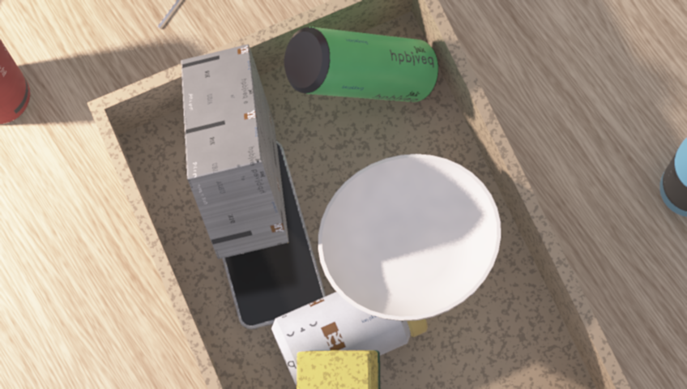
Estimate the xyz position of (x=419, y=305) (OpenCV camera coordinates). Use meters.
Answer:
(0.060, 0.087, 1.251)

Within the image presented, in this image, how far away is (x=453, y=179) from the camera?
1278 mm

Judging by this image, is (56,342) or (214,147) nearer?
(214,147)

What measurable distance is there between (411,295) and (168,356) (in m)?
0.21

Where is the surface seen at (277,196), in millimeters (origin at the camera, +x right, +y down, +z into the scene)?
(-52, 2, 1249)

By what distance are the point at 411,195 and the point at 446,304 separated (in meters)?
0.11

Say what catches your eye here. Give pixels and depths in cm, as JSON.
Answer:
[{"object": "bowl", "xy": [409, 237], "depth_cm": 128.5}]

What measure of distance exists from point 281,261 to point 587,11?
35.0 centimetres

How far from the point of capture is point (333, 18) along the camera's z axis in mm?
1332

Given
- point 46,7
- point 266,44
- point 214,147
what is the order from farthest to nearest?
point 46,7, point 266,44, point 214,147

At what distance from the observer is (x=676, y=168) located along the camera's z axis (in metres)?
1.28

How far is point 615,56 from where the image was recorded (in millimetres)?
1384

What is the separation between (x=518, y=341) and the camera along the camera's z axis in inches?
51.81

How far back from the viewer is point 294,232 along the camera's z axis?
1336mm

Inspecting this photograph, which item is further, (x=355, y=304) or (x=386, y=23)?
(x=386, y=23)

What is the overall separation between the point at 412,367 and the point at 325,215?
15.1cm

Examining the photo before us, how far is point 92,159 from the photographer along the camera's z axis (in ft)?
4.49

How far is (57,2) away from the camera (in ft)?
4.62
